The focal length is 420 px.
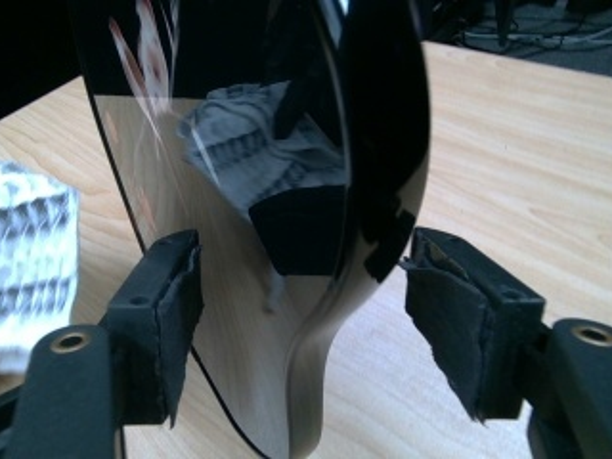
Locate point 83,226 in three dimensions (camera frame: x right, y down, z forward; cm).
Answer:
(-17.5, -0.2, 31.1)

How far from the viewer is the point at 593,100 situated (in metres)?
0.356

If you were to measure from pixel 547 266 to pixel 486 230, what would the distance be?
0.130ft

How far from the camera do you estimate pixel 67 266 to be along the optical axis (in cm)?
18.2

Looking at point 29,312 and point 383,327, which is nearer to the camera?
point 29,312

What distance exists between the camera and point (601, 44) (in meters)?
1.626

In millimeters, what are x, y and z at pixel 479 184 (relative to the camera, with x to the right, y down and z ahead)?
(121, -32, 303)

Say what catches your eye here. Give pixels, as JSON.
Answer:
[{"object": "plate", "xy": [364, 115]}]

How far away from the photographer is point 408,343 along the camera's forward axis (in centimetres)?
22.9

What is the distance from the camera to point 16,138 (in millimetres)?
405

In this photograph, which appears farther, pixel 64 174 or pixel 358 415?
pixel 64 174

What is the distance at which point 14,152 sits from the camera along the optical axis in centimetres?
39.0

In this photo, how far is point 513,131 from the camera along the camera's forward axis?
1.114 feet

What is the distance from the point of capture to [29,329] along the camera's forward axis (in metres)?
0.175

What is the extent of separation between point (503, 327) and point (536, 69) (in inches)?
15.68

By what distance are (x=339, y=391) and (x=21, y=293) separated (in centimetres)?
15.9

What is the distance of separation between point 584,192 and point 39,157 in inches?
17.78

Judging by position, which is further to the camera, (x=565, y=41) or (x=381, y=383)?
(x=565, y=41)
